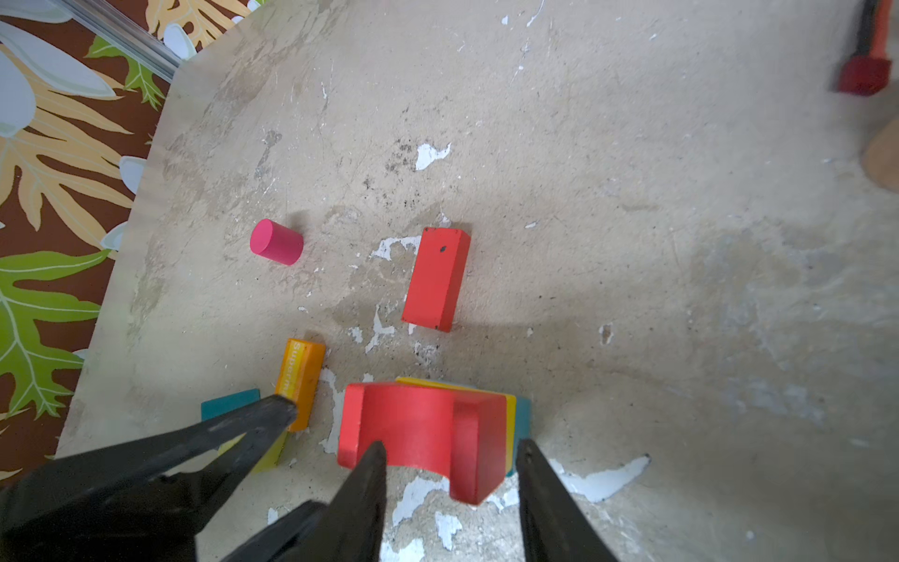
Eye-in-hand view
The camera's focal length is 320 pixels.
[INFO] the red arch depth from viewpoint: 124 mm
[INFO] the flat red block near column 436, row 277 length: 59 mm
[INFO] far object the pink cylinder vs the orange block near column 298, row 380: the pink cylinder
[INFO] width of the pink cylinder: 29 mm
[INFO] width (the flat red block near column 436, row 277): 31 mm
